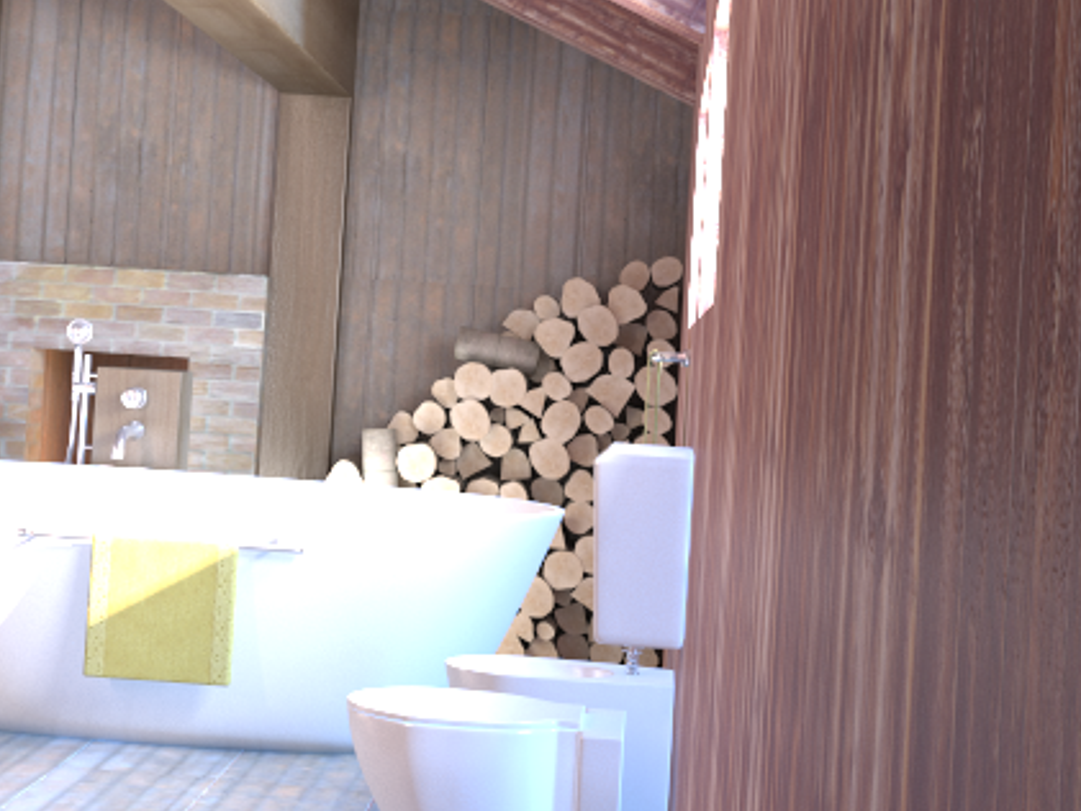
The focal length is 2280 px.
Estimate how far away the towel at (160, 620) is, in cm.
570.3
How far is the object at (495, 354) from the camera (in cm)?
799.5
